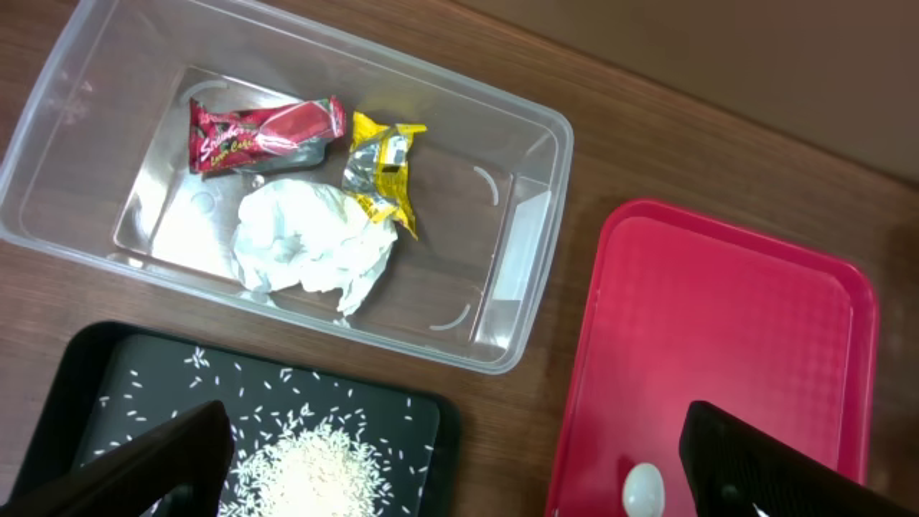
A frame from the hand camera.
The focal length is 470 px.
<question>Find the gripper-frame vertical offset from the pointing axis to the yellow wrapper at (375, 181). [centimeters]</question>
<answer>Down by 3.0 cm.</answer>
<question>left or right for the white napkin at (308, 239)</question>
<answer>Left.</answer>
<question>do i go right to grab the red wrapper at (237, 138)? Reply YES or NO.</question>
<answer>NO.</answer>
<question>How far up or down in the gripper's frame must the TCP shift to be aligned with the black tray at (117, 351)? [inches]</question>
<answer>Down by 5.5 in.</answer>
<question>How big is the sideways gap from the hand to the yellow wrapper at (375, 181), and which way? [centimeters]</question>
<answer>Left by 6.4 cm.</answer>
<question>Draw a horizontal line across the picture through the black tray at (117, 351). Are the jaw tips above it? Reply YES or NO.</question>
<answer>NO.</answer>
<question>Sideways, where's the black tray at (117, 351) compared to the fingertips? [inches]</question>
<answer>Left by 10.0 in.</answer>
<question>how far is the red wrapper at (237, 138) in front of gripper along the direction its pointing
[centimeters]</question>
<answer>About 28.1 cm.</answer>
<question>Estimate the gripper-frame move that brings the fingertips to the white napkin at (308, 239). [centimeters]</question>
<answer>Left by 11.5 cm / down by 6.9 cm / forward by 25.1 cm.</answer>
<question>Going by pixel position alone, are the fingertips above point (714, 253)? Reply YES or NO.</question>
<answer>NO.</answer>
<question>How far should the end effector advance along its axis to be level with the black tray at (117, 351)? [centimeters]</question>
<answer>About 20.5 cm.</answer>
